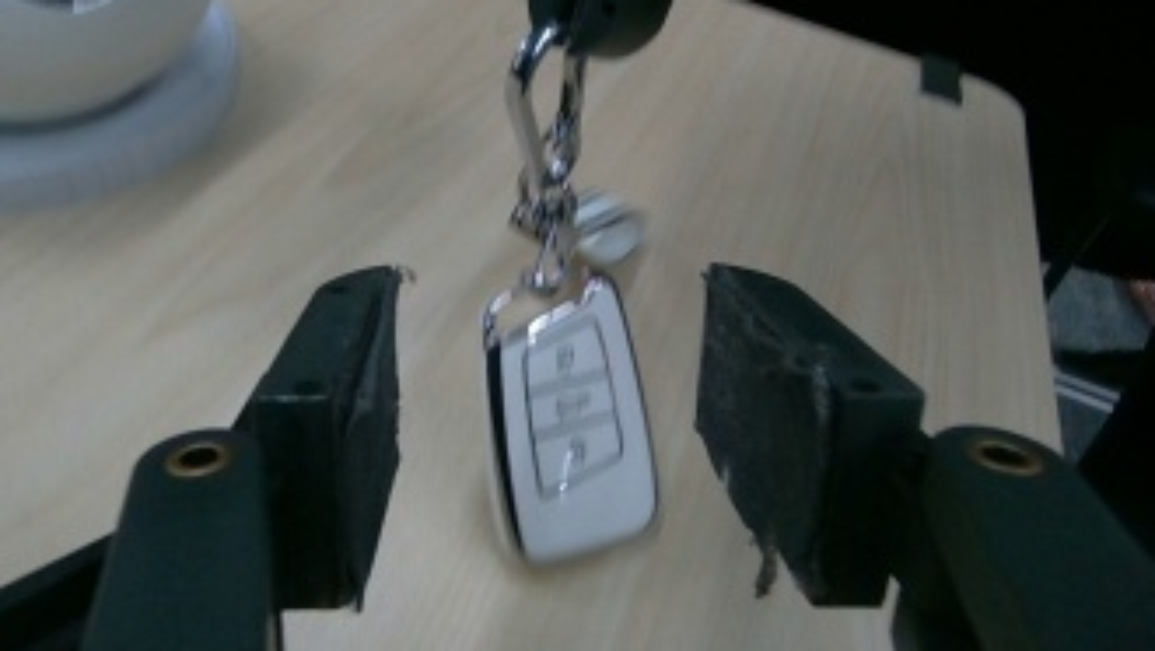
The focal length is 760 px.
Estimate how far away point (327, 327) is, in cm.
8.5
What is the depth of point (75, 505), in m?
0.182
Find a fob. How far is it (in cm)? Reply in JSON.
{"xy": [568, 432], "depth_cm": 18.4}
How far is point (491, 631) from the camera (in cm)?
17.5
